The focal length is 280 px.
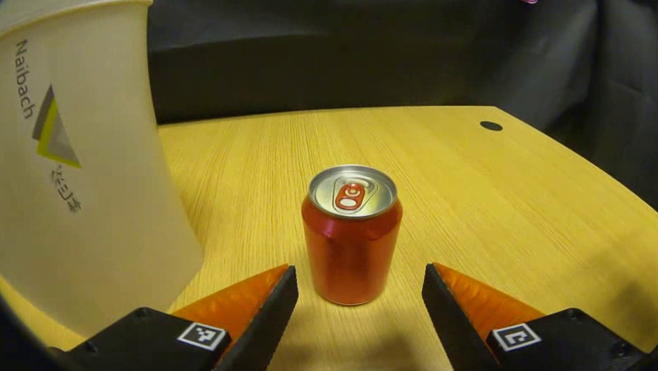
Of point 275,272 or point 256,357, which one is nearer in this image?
point 256,357

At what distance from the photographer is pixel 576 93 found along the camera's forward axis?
0.498 metres

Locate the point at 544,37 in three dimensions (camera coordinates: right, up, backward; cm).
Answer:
(55.9, 44.1, -43.9)

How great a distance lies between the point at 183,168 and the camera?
0.370 m

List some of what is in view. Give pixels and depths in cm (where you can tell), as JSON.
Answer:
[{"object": "pop can", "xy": [352, 236], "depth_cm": 14.1}, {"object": "wooden desktop", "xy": [504, 190], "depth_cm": 30.4}, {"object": "garbage bin", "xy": [64, 130]}]

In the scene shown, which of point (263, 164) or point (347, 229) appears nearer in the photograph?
point (347, 229)

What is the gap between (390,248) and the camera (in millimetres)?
159

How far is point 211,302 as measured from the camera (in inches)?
4.07

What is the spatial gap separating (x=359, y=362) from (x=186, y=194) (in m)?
0.292

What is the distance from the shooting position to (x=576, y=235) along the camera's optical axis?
0.717ft

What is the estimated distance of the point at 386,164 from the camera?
36.7cm

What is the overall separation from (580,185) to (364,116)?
434 mm

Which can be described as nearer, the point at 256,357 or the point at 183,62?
the point at 256,357

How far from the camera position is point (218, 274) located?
222 millimetres

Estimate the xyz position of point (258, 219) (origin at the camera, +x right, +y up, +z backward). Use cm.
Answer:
(-7.7, -4.2, -28.3)

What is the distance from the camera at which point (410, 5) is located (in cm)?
39.5

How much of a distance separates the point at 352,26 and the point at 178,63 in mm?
336

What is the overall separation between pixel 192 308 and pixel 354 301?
12.3cm
